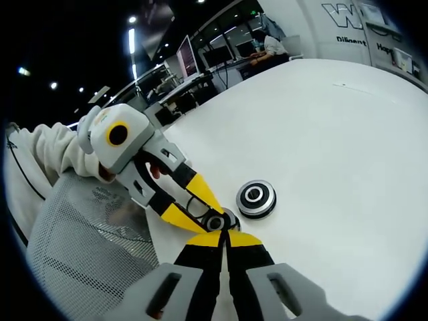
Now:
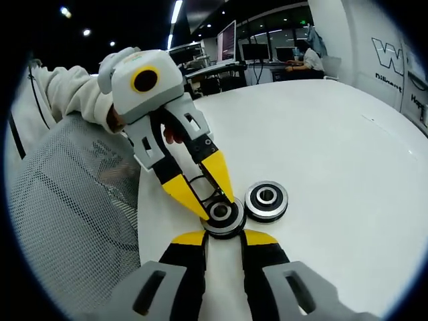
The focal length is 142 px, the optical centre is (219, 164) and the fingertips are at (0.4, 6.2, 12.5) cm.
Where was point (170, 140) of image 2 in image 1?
[157, 175]
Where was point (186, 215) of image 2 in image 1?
[189, 235]
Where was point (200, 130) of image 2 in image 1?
[178, 160]
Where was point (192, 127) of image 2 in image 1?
[170, 160]
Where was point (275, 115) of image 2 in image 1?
[248, 116]
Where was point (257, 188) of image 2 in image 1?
[244, 190]
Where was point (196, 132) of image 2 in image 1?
[174, 163]
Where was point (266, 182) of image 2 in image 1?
[252, 182]
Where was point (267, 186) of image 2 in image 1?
[253, 185]
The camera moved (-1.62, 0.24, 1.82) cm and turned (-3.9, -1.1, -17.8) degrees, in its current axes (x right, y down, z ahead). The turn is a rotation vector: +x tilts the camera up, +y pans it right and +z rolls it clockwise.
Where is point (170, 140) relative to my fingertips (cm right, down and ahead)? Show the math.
Same point in image 1: (157, 175)
Lens distortion: small
With the camera's turn undone = (157, 175) rotated by (3.9, 1.1, 17.8) degrees = (161, 147)
Parallax in x = 161 - 170 = -9 px, too small to triangulate
Estimated depth: about 18.5 cm
Right of the camera: about -6.7 cm
Down from the camera: about -3.3 cm
Offset = (right, down, depth) - fingertips = (-6.7, -3.3, 18.5) - (0.4, 6.2, 12.5) = (-7.1, -9.5, 6.0) cm
Between the fingers? no
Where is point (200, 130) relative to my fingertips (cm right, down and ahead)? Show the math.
Same point in image 1: (178, 160)
Lens distortion: too large to triangulate
Estimated depth: about 13.4 cm
Right of the camera = (x - centre x) * depth / focal length = (200 - 219) * 13.4 / 142 = -1.8 cm
Down from the camera = (y - centre y) * depth / focal length = (130 - 164) * 13.4 / 142 = -3.2 cm
Offset = (right, down, depth) - fingertips = (-1.8, -3.2, 13.4) - (0.4, 6.2, 12.5) = (-2.2, -9.4, 0.9) cm
Between the fingers? no
